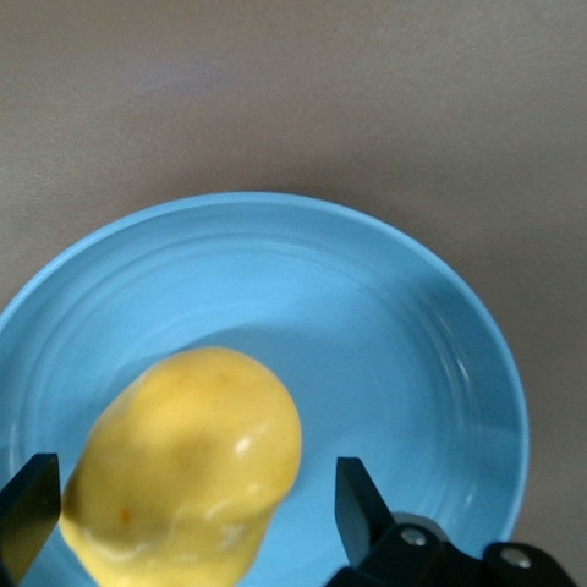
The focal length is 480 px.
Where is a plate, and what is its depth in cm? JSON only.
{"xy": [328, 306], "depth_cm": 17.6}
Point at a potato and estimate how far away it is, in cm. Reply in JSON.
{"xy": [187, 465], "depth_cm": 13.8}
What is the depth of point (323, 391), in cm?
18.3
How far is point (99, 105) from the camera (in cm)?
16.4
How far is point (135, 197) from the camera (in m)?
0.172
